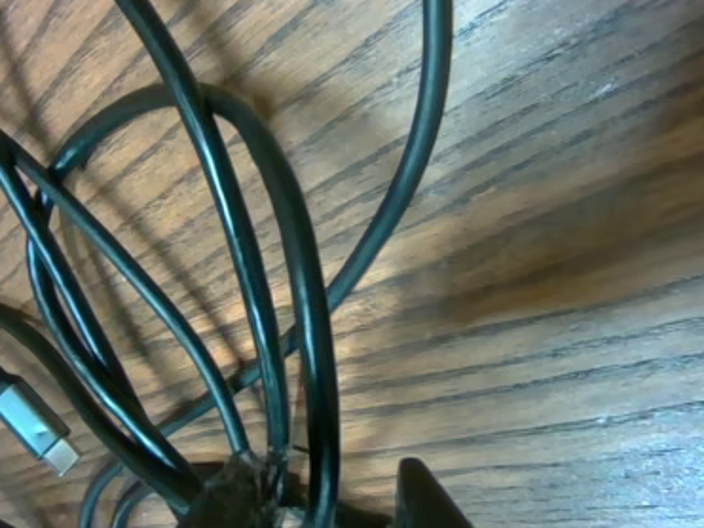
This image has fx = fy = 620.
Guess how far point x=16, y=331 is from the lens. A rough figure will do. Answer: Approximately 7 inches.
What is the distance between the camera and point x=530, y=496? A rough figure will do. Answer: Approximately 5 inches.
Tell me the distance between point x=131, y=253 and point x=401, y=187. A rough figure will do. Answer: Approximately 3 inches.
